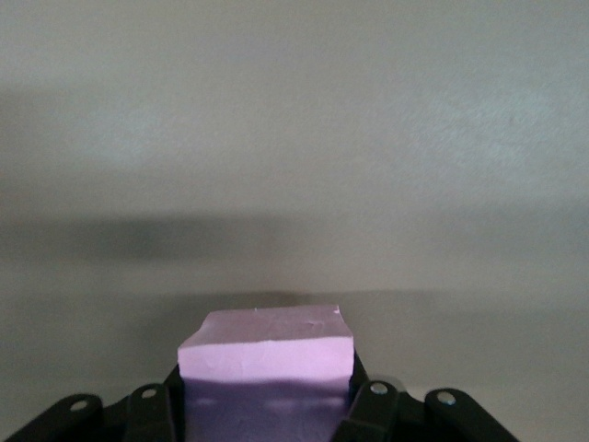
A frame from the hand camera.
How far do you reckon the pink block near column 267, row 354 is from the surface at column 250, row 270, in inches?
My estimate is 4.4 in.
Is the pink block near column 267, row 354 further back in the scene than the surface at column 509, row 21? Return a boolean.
False
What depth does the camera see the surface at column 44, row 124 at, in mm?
Roughly 226 mm.
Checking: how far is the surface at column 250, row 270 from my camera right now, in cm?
I'd estimate 22.3 cm.
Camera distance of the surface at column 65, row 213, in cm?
Around 23.1 cm.
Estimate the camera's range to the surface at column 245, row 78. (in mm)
Approximately 213 mm.
